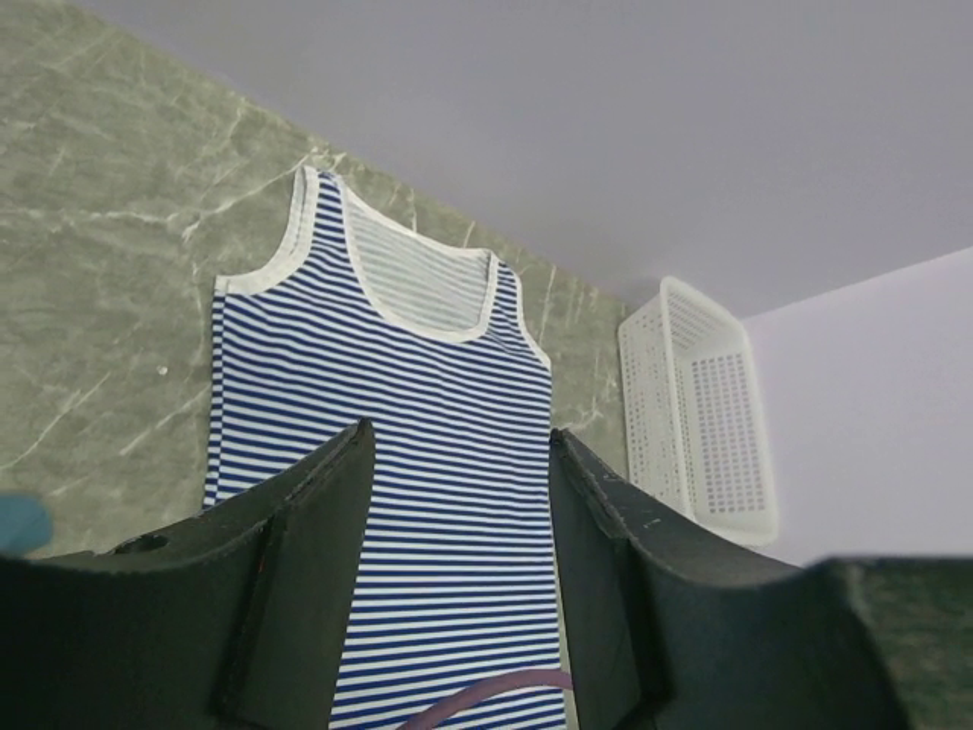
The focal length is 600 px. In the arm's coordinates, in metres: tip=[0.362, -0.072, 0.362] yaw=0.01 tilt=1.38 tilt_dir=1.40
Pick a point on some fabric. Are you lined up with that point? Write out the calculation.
Fabric: pixel (329, 338)
Spot straight below the gripper: (106, 554)
Offset right in the picture ≈ 0.129 m
Offset up in the picture ≈ 0.202 m
Picture right, in the arm's axes = (cos(yaw), sin(yaw)) = (cos(0.01), sin(0.01)) = (1.000, 0.010)
Picture up, in the arm's axes = (-sin(yaw), cos(yaw)) = (-0.010, 1.000)
Move = offset right × picture right + offset up × picture up = 0.129 × (1.000, 0.010) + 0.202 × (-0.010, 1.000) = (0.127, 0.203) m
Target = tip + move = (0.362, -0.072) + (0.127, 0.203) = (0.489, 0.131) m
Distance to move = √(0.127² + 0.203²) = 0.239 m
Lined up (within 0.02 m)? 0.239 ≥ 0.02, so no
